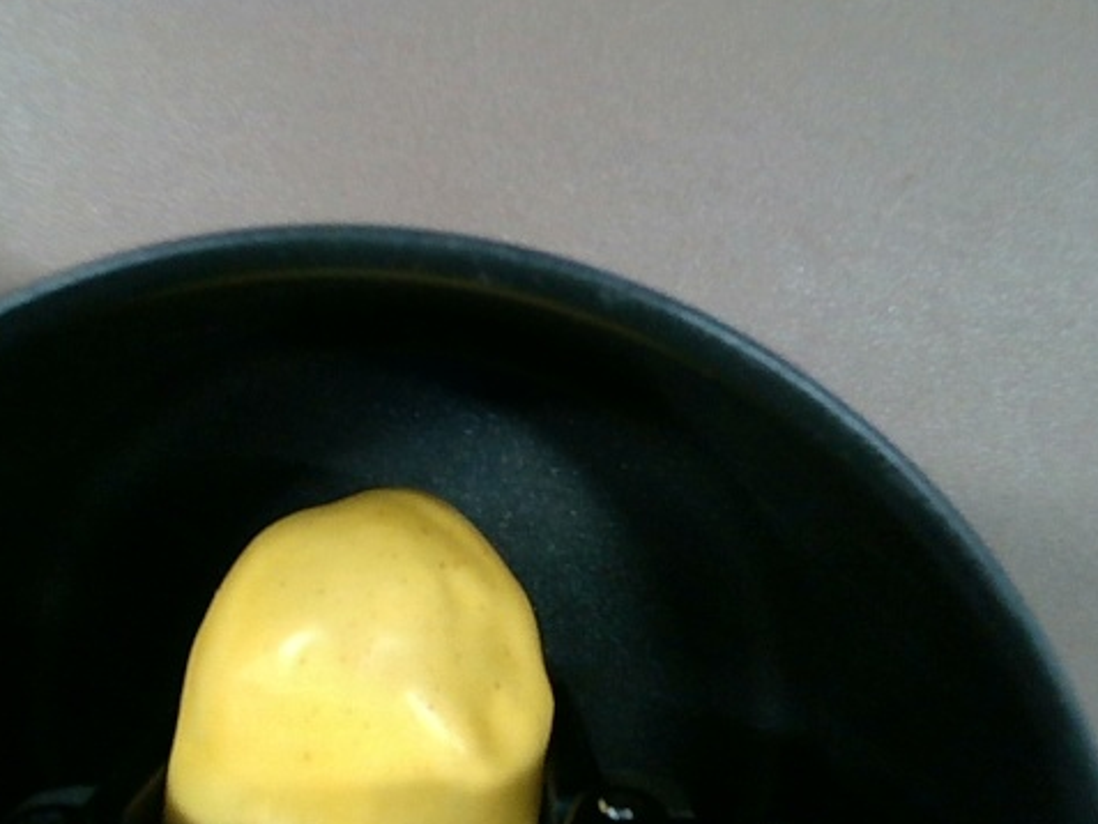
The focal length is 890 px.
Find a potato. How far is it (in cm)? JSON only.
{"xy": [357, 687], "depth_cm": 11.8}
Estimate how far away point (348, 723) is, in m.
0.117
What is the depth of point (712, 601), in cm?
16.4
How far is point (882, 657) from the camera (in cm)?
12.3
